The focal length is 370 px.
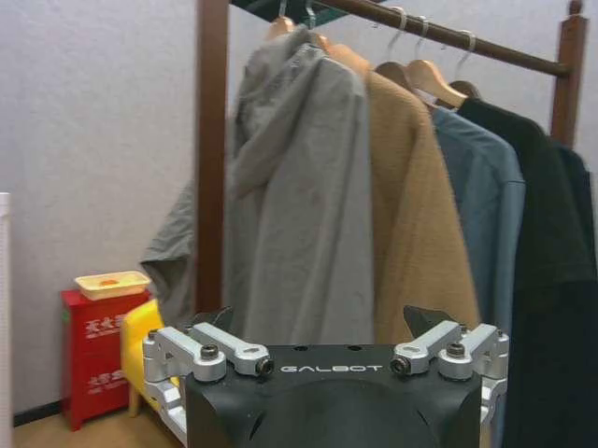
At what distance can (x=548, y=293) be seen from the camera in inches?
17.53

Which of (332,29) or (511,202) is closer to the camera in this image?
(511,202)

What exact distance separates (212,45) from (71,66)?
61.94 inches

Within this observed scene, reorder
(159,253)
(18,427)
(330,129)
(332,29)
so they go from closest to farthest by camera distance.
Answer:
1. (330,129)
2. (159,253)
3. (18,427)
4. (332,29)

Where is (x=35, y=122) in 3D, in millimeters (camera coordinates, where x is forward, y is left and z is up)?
(1397, 1026, 409)

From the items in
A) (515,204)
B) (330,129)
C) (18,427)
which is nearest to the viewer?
(330,129)

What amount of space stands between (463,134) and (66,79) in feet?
5.77

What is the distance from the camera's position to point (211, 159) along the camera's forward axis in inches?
17.36

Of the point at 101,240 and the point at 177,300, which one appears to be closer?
the point at 177,300

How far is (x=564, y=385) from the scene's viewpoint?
46.0 centimetres

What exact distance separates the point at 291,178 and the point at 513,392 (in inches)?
16.41

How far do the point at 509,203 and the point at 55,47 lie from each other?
1885 millimetres

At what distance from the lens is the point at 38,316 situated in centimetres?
154.3

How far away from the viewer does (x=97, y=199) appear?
158.0 cm

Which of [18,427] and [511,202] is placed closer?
[511,202]

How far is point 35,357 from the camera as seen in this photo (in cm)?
156.3

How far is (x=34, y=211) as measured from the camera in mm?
1397

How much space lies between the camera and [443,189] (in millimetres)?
353

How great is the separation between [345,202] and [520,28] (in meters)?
1.75

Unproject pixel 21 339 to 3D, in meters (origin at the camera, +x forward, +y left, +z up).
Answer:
(1.486, 1.149, -0.453)

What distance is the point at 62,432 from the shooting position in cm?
147.2

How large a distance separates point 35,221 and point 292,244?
147.6 centimetres

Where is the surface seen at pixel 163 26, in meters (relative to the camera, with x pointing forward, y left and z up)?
(1.861, 0.704, 1.037)
